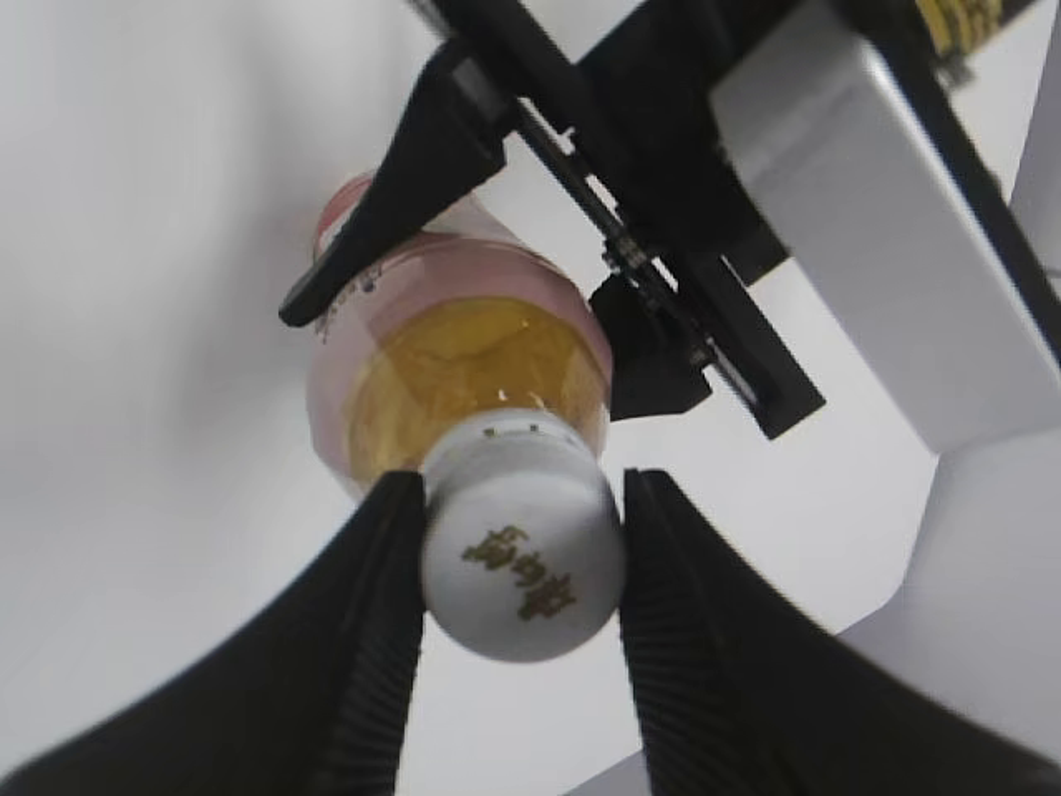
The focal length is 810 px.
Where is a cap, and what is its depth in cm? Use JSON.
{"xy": [524, 554], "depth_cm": 11.0}
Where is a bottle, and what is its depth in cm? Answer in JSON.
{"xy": [506, 455], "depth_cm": 11.3}
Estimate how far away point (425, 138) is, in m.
0.18
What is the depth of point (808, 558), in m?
0.59
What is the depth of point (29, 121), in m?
0.24
